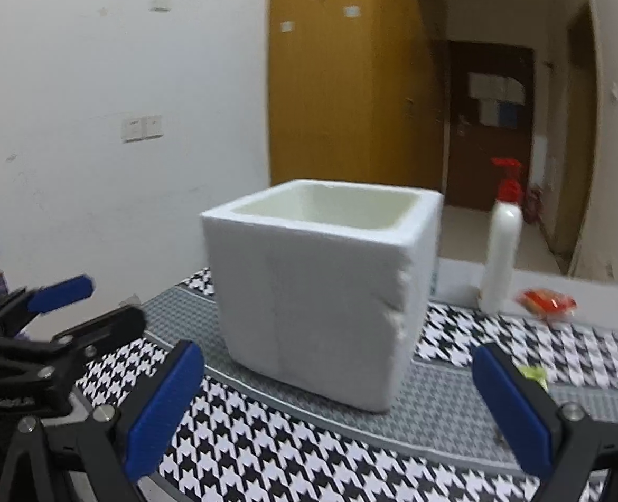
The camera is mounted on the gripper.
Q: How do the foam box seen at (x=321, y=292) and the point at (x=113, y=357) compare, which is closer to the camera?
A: the foam box seen at (x=321, y=292)
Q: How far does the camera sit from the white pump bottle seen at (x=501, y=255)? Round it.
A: 34 cm
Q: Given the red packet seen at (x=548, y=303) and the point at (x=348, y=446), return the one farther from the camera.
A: the red packet seen at (x=548, y=303)
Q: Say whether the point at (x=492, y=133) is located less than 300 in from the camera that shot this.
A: yes
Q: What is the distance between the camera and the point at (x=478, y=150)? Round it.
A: 326 cm
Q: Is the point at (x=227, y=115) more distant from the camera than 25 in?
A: yes
